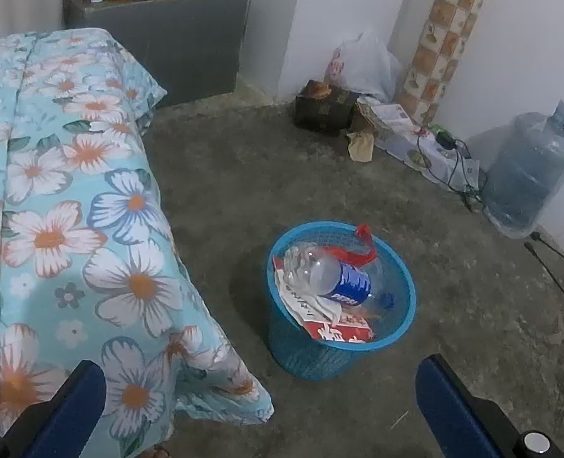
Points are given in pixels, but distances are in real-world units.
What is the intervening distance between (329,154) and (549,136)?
735mm

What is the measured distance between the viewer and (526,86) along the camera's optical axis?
111.7 centimetres

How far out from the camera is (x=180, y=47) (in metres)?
1.12

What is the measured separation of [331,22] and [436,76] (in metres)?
0.43

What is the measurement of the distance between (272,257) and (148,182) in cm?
34.4

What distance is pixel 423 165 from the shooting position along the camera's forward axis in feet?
4.13

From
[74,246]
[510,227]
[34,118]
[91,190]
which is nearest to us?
[74,246]

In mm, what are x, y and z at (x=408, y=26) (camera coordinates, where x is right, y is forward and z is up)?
(545, 1427, 867)

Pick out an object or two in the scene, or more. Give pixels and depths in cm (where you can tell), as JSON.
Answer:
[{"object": "grey cabinet", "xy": [162, 31], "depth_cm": 103.4}, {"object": "blue basket", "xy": [341, 307], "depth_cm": 58.3}, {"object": "plastic bottle", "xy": [331, 275], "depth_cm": 57.2}, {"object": "patterned roll", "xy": [447, 31], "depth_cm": 112.8}, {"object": "big water jug", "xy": [535, 169]}]

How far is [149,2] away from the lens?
0.94 metres

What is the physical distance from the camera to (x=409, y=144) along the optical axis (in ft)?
4.12

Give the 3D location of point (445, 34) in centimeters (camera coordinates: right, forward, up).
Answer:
(57.3, 114.0, 68.2)

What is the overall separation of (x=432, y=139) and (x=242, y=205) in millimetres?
741

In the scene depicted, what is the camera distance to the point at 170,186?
99.8 centimetres

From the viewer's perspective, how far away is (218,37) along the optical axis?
1.19 m

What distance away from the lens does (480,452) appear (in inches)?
2.65

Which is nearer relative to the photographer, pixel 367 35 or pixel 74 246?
pixel 74 246

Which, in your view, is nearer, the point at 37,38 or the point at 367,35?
the point at 37,38
